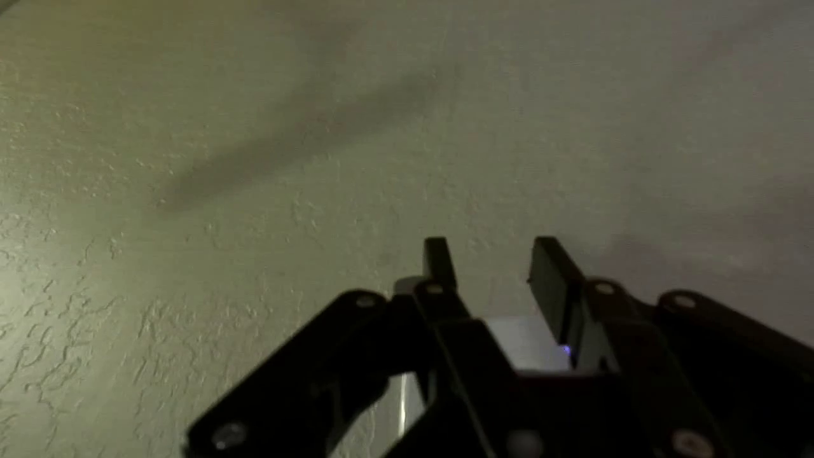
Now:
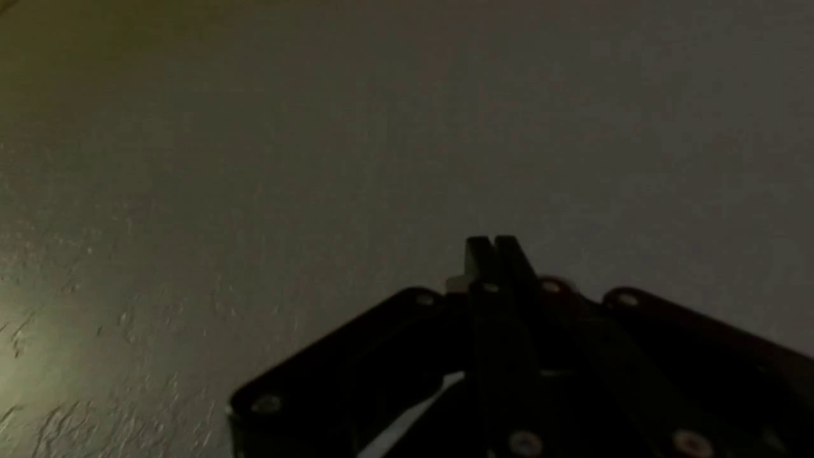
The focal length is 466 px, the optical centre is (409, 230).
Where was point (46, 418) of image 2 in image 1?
[146, 309]
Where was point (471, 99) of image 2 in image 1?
[542, 36]
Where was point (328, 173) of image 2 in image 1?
[399, 104]
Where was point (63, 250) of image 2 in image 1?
[145, 172]
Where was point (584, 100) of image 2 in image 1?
[660, 35]
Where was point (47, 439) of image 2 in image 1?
[148, 325]
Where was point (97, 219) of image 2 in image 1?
[175, 145]
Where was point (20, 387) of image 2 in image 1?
[118, 284]
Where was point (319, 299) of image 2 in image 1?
[396, 213]
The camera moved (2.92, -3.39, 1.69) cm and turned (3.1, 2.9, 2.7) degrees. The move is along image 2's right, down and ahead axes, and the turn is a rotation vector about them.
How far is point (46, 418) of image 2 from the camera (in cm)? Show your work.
Same point in image 1: (146, 309)
Lens distortion: small
With the camera's turn undone = (146, 309) rotated by (-3.1, -2.9, -2.7) degrees = (115, 352)
Parallax in x = 115 - 46 = 69 px
Pixels from centre = 115 - 409 = -294 px
Depth = (focal length * move right - pixels from centre * move ahead) / parallax = (466 * 2.92 - (-294) * 1.69) / 69 = (1360.72 - (-496.86)) / 69 = 1857.58 / 69 = 26.9 cm
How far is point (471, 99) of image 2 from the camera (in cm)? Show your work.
Same point in image 1: (542, 36)
Lens distortion: small
With the camera's turn undone = (542, 36) rotated by (-3.1, -2.9, -2.7) degrees = (506, 62)
Parallax in y = 62 - 99 = -37 px
Pixels from centre = 62 - 230 = -168 px
Depth = (focal length * move down - pixels from centre * move ahead) / parallax = (466 * (-3.39) - (-168) * 1.69) / (-37) = (-1579.74 - (-283.92)) / (-37) = -1295.82 / (-37) = 35.0 cm
